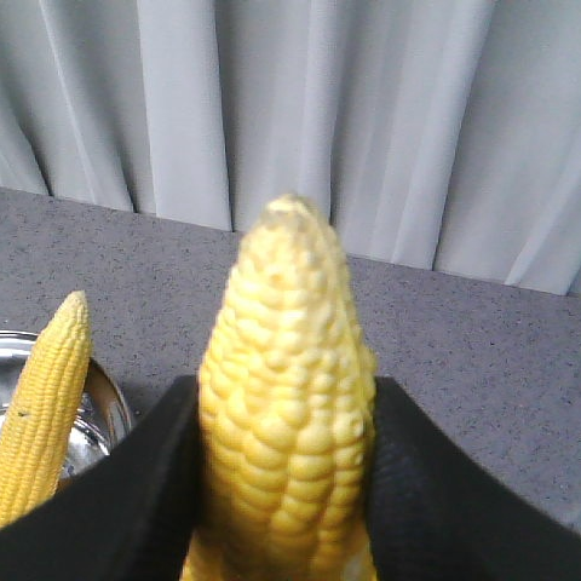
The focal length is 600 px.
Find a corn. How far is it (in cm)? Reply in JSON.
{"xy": [23, 475], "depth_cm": 43.6}
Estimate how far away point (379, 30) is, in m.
0.532
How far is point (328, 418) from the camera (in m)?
0.101
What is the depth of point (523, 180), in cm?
62.0
